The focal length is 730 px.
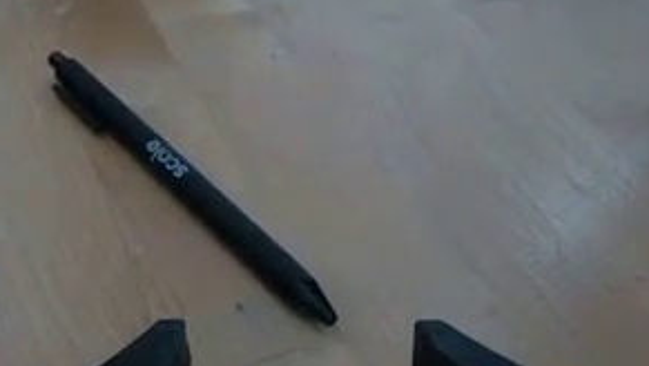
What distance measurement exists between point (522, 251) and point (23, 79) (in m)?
0.176

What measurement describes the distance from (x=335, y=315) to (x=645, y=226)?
4.27 inches

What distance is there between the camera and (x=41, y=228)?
0.198m

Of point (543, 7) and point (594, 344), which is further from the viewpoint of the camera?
point (543, 7)

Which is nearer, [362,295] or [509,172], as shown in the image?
[362,295]

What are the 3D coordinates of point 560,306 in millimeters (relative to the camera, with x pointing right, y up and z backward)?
(63, -34, -205)

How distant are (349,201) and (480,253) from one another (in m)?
0.041

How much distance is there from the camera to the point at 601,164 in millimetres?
256

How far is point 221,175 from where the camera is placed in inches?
8.88

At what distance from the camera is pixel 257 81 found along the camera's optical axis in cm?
26.6

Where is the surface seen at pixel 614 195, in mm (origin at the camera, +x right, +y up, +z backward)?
(91, -4, -244)

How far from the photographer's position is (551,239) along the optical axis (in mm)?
225

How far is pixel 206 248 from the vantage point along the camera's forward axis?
20.1cm

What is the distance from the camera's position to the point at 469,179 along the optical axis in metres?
0.240

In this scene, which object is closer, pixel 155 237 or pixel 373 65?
pixel 155 237

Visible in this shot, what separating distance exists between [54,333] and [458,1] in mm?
234

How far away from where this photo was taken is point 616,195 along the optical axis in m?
0.244

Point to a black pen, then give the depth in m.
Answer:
[190,188], 0.210 m
